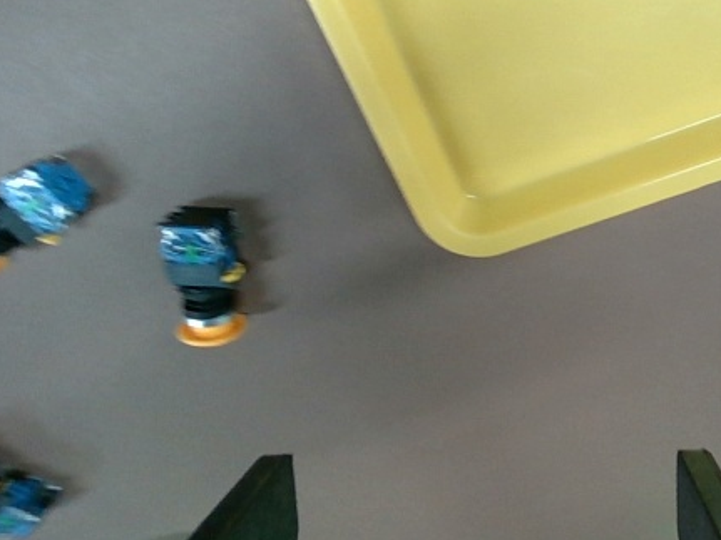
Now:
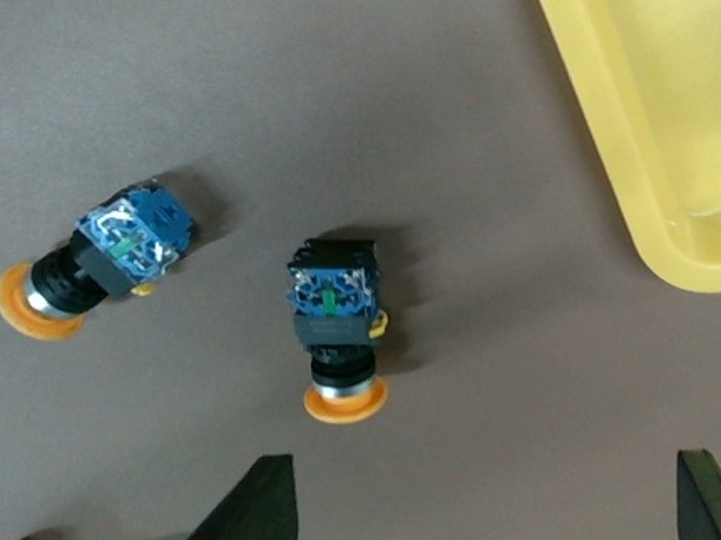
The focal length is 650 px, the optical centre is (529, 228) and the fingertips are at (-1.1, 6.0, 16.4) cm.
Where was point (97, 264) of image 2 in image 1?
[9, 218]
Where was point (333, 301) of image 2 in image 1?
[194, 253]
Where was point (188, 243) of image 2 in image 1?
[85, 205]
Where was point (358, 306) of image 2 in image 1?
[212, 257]
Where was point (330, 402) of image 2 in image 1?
[196, 330]
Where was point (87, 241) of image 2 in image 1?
[0, 200]
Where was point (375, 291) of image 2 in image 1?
[231, 247]
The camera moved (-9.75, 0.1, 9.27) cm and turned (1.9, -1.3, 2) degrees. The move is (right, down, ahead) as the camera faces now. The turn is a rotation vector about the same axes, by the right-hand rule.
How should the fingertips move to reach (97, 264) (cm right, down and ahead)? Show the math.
Match in image 1: (9, 218)
Lens distortion: small
Without the rotation = (9, 218) rotated by (-1.9, 1.3, -2) degrees = (33, 257)
Disparity in x = 33 - 97 = -64 px
Pixels from centre = 33 - 529 = -496 px
Depth = (focal length * move right - pixels from centre * move ahead) / disparity = (650 * (-9.75) - (-496) * 9.27) / (-64) = (-6337.5 - (-4597.92)) / (-64) = -1739.58 / (-64) = 27.2 cm
Right of the camera ~ -18.3 cm
Down from the camera ~ 1.6 cm
From the fingertips = (right, down, depth) - fingertips = (-18.3, 1.6, 27.2) - (-1.1, 6.0, 16.4) = (-17.2, -4.4, 10.8) cm
Between the fingers? no
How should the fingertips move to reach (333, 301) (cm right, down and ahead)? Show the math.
Match in image 1: (194, 253)
Lens distortion: small
Without the rotation = (194, 253) rotated by (-1.9, 1.3, -2) degrees = (213, 286)
Disparity in x = 213 - 333 = -120 px
Pixels from centre = 213 - 529 = -316 px
Depth = (focal length * move right - pixels from centre * move ahead) / disparity = (650 * (-9.75) - (-316) * 9.27) / (-120) = (-6337.5 - (-2929.32)) / (-120) = -3408.18 / (-120) = 28.4 cm
Right of the camera = (x - centre x) * depth / focal length = (333 - 529) * 28.4 / 650 = -8.6 cm
Down from the camera = (y - centre y) * depth / focal length = (301 - 228) * 28.4 / 650 = 3.2 cm
From the fingertips = (right, down, depth) - fingertips = (-8.6, 3.2, 28.4) - (-1.1, 6.0, 16.4) = (-7.5, -2.8, 12.0) cm
Between the fingers? no
